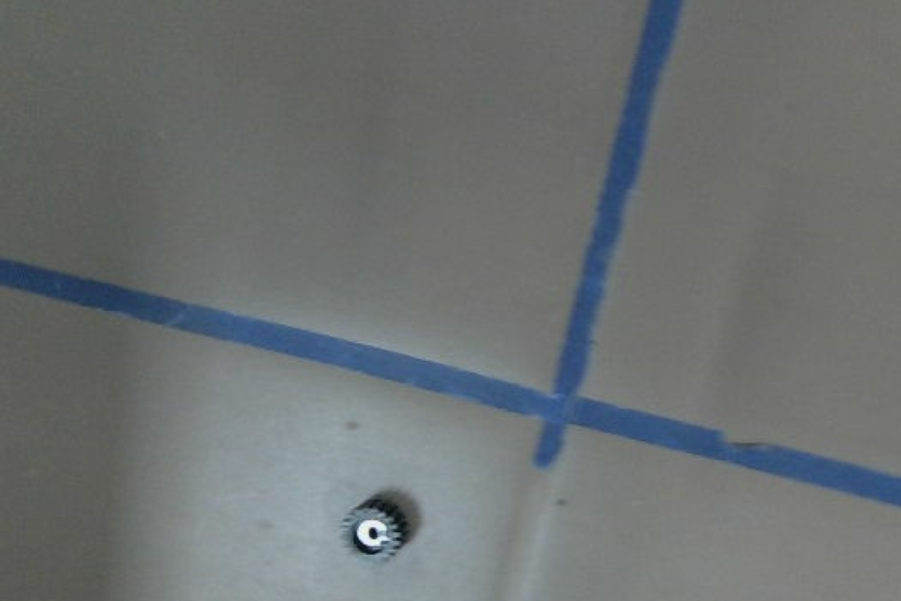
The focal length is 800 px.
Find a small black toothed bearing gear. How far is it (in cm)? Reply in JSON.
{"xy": [374, 528], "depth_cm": 28.7}
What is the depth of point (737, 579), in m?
0.28
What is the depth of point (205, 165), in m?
0.27
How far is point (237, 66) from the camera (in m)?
0.26
